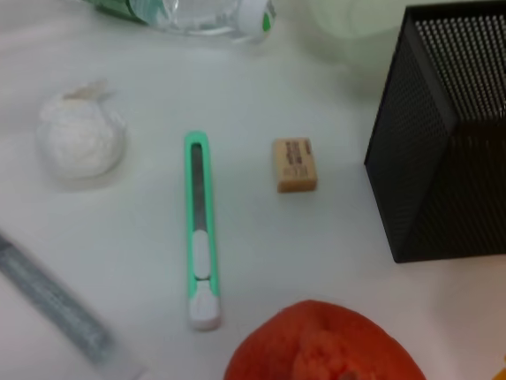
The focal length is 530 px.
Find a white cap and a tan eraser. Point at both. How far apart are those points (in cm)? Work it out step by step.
White cap: at (255, 14), depth ≈ 35.8 cm
Tan eraser: at (295, 165), depth ≈ 30.8 cm
Difference across the image ≈ 10.4 cm
Depth difference = 35.8 − 30.8 = 5.0 cm
Distance = √(difference across the image² + depth difference²) = √(10.4² + 5.0²) = 11.5 cm
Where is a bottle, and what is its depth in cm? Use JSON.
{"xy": [189, 2], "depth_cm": 36.8}
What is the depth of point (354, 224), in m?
0.30
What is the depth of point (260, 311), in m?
0.27
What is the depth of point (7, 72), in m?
0.38
